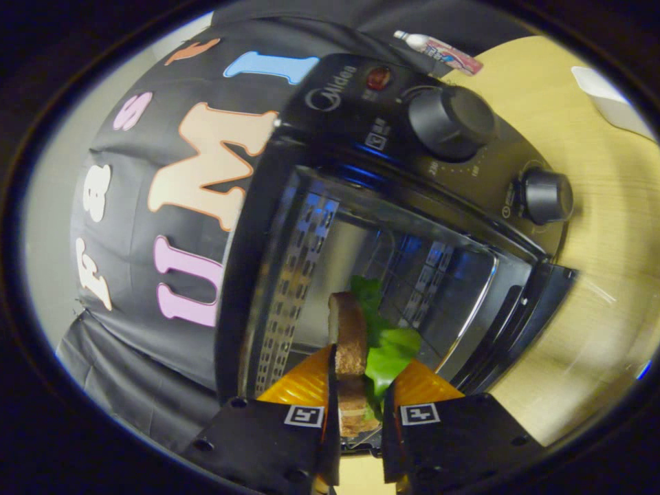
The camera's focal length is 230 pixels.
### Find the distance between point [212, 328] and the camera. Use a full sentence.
Relative to the camera, point [212, 328] sits at a depth of 0.565 metres.

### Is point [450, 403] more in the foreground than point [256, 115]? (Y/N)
Y

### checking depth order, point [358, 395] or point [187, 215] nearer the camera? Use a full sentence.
Between point [358, 395] and point [187, 215], the one that comes first in depth is point [358, 395].

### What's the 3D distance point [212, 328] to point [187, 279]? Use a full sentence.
Measured in 3D, the distance from point [212, 328] to point [187, 279] is 0.180 metres.

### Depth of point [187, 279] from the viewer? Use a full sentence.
The distance from the camera to point [187, 279] is 0.529 metres.

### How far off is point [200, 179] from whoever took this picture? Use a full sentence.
The distance between the lens and point [200, 179] is 0.481 metres.

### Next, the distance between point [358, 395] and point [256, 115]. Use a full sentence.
Measured in 3D, the distance from point [358, 395] to point [256, 115] is 0.655 metres.

